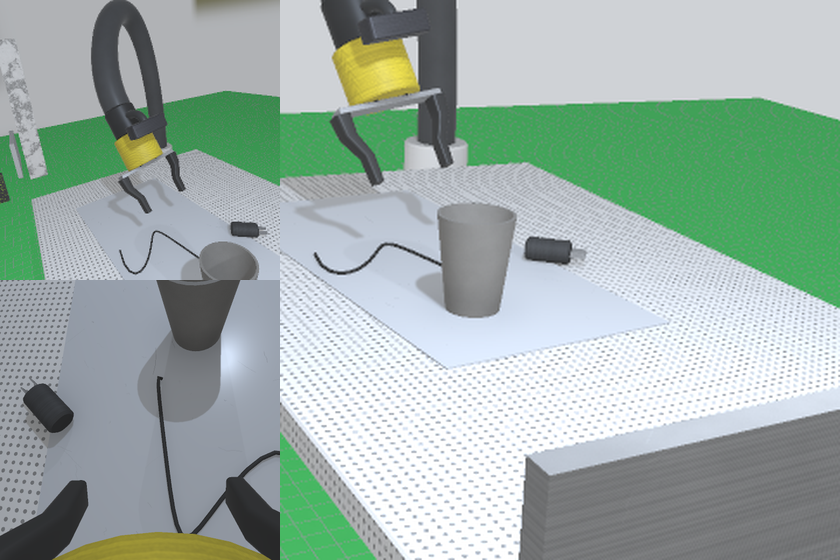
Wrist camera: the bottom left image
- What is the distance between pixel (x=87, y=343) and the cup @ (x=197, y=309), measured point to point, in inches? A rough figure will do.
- About 5 in apart.
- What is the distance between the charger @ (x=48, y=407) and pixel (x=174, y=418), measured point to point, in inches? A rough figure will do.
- About 5 in apart.
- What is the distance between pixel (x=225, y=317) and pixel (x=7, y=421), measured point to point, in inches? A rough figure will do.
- About 9 in apart.
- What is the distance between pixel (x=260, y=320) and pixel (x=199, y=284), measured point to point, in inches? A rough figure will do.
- About 5 in apart.
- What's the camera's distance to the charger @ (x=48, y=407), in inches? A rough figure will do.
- Close to 9 in.
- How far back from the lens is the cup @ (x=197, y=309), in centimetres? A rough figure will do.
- 19 cm or so.
